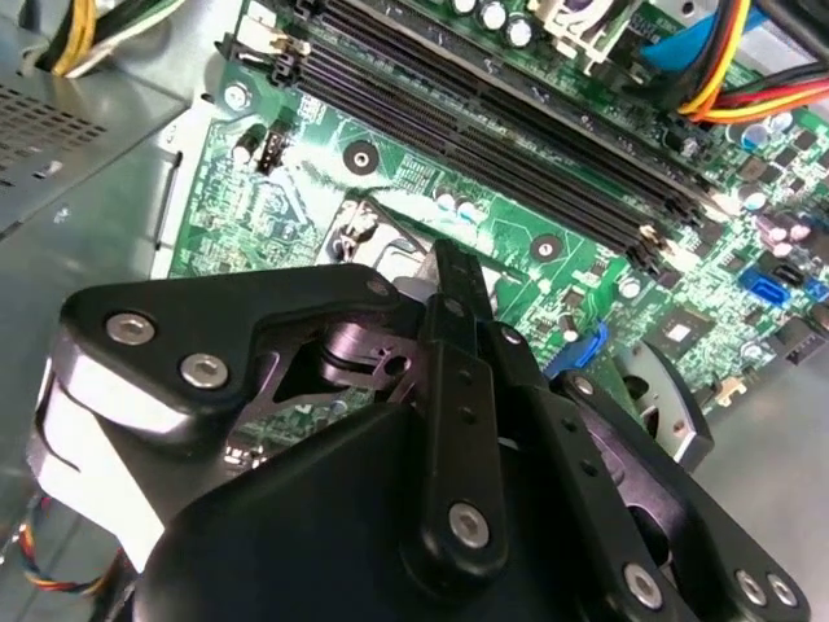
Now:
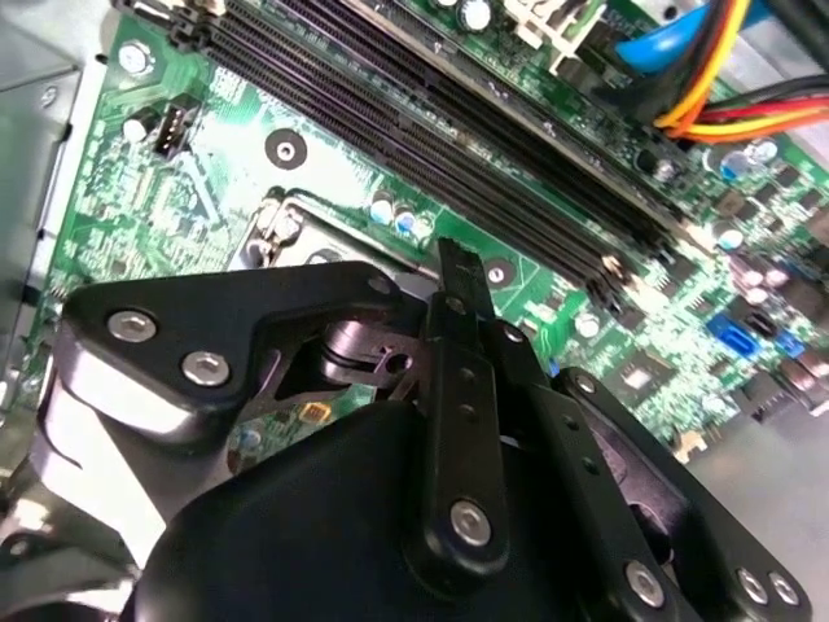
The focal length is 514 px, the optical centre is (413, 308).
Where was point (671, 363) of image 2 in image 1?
[708, 316]
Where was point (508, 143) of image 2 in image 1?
[550, 135]
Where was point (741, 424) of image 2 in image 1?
[778, 367]
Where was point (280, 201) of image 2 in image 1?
[358, 202]
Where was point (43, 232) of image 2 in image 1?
[160, 244]
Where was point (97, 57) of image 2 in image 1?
[203, 96]
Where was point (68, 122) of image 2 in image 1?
[179, 151]
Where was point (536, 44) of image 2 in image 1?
[572, 55]
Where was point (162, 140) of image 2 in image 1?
[263, 160]
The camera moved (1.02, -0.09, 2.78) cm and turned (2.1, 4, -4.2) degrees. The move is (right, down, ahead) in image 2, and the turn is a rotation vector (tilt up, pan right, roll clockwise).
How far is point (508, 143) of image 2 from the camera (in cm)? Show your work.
Same point in image 1: (550, 135)
Lens distortion: small
With the camera's turn undone = (550, 135) rotated by (-2.1, -4, 4.2) degrees = (522, 167)
Shift in y = 167 − 143 = 24 px
Pixels from centre = 167 − 308 = -141 px
Depth = (focal length × move down − pixels from centre × move ahead) / shift = (514 × (-0.09) − (-141) × 2.78) / 24 = (-46.26 − (-391.98)) / 24 = 345.72 / 24 = 14.4 cm
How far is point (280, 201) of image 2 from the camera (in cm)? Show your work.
Same point in image 1: (358, 202)
Lens distortion: small
With the camera's turn undone = (358, 202) rotated by (-2.1, -4, 4.2) degrees = (329, 216)
Shift in x = 329 − 280 = 49 px
Pixels from centre = 329 − 413 = -84 px
Depth = (focal length × move right − pixels from centre × move ahead) / shift = (514 × 1.02 − (-84) × 2.78) / 49 = (524.28 − (-233.52)) / 49 = 757.8 / 49 = 15.5 cm
